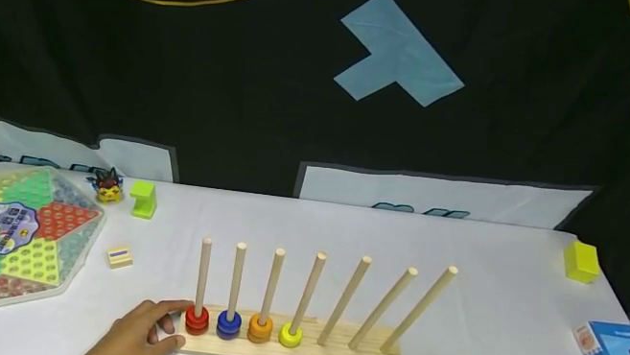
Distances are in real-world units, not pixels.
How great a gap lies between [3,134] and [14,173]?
0.070 metres

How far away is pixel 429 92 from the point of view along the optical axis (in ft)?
1.926

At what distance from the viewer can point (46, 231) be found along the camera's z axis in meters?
0.601

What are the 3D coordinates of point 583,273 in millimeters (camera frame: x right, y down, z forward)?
(369, 152, 738)

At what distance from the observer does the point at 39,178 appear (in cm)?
66.9

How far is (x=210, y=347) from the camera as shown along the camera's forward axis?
544mm

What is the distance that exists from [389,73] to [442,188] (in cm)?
26.2

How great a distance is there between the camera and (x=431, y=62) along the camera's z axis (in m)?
0.555

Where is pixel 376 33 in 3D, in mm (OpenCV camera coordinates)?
(63, -171, 522)

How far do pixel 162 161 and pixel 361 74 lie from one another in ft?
1.141

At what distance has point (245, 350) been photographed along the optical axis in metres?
0.548

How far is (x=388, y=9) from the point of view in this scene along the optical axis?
50.0cm

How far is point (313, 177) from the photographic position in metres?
0.739

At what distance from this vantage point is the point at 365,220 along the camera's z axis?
777mm

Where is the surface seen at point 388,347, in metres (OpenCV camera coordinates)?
(0.088, 0.232, 0.593)
